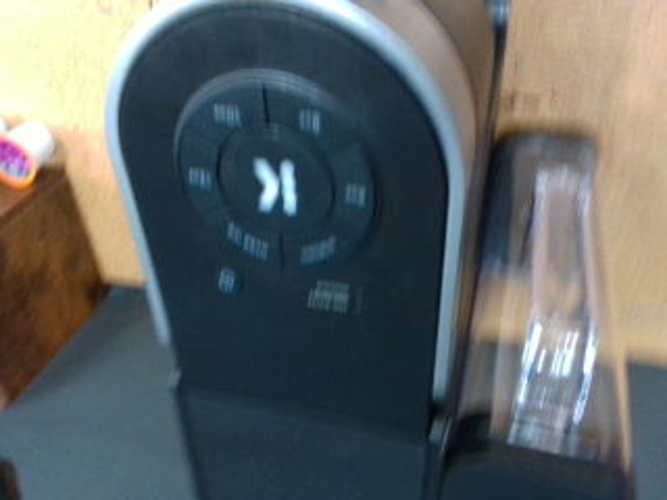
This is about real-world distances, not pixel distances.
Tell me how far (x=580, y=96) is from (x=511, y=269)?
18.0 cm

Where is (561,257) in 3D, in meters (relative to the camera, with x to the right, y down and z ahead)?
(0.099, 0.004, 0.292)

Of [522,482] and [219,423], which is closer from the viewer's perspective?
[522,482]

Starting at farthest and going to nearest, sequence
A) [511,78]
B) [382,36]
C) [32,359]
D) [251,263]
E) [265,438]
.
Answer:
1. [32,359]
2. [511,78]
3. [265,438]
4. [251,263]
5. [382,36]

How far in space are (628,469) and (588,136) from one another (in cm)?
29.4

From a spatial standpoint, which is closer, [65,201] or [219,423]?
[219,423]

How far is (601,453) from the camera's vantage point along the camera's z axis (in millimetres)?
256

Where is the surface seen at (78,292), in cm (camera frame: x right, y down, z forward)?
(-27.9, 4.5, 67.5)

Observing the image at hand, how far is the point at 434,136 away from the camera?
0.593 ft

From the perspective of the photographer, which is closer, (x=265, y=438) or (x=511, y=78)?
(x=265, y=438)

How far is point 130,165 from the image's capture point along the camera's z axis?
0.216 meters

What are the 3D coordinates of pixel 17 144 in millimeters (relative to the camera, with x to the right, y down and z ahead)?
(-294, -95, 580)

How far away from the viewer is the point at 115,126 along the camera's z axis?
207 mm

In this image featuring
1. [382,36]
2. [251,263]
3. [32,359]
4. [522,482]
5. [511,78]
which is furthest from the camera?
[32,359]

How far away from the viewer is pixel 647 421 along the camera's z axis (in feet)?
1.747

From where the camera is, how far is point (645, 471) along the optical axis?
496 millimetres

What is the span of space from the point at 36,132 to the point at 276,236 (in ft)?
1.582

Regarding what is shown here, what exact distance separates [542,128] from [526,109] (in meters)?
0.020

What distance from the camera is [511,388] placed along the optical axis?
282mm

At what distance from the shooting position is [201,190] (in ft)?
0.695

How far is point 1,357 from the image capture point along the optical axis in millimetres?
582

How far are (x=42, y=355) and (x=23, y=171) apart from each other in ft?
0.589

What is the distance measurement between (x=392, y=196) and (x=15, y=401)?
0.537 metres
